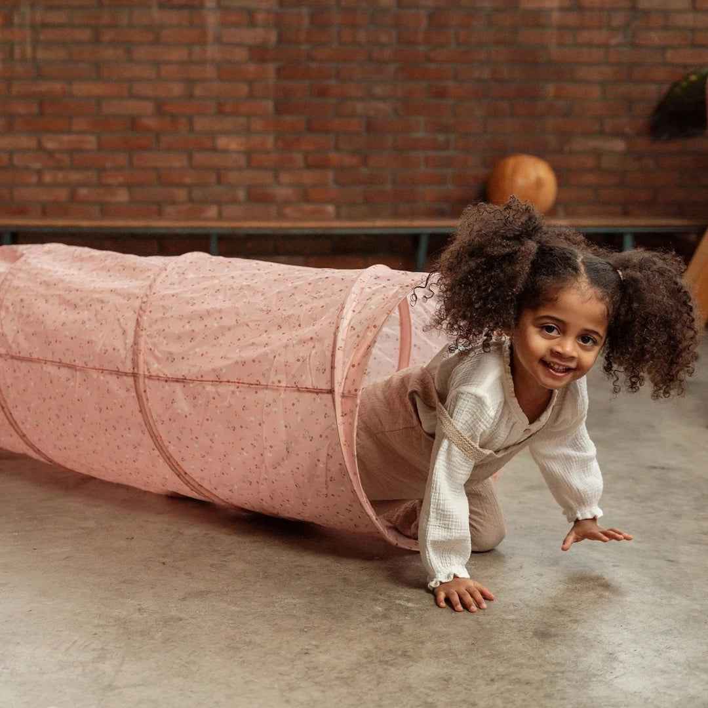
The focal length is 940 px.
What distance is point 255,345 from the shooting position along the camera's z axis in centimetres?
177

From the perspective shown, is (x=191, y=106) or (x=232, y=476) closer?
(x=232, y=476)

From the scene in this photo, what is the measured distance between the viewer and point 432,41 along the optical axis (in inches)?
180

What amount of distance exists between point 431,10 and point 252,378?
3.32 metres

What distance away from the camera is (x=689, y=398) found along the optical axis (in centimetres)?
306

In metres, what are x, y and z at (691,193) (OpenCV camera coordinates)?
(1.73, -0.82, 4.83)

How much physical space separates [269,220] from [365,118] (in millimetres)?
689

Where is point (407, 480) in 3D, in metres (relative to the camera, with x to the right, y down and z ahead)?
(0.11, 0.25, 1.86)

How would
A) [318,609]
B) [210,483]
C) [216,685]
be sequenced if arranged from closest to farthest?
[216,685], [318,609], [210,483]

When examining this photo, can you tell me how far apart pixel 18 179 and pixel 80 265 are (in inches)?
105

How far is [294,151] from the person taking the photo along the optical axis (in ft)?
15.2

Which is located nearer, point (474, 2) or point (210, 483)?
point (210, 483)

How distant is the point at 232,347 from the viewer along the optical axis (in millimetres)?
1788

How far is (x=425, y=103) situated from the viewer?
462 cm

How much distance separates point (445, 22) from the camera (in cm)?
456

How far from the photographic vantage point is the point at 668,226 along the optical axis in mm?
4625

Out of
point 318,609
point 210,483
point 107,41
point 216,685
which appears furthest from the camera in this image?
point 107,41

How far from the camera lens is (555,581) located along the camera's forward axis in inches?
66.8

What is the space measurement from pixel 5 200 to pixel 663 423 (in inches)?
131

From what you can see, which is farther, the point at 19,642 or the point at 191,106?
the point at 191,106

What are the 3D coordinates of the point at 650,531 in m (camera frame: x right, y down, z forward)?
(0.61, 0.37, 1.94)

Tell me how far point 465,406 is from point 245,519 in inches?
24.3

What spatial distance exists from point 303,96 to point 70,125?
113 cm
